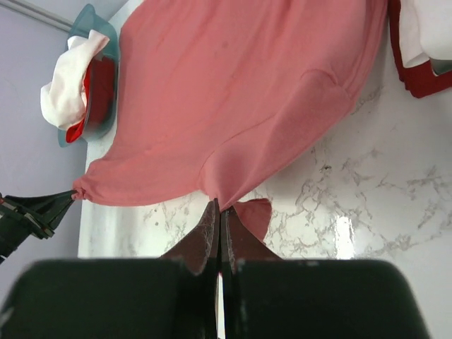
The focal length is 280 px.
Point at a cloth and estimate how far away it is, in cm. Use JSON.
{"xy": [63, 95], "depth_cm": 66.1}
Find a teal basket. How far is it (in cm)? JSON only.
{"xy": [88, 20], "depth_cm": 73.2}
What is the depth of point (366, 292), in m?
0.032
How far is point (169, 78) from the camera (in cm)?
51.7
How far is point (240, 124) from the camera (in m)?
0.370
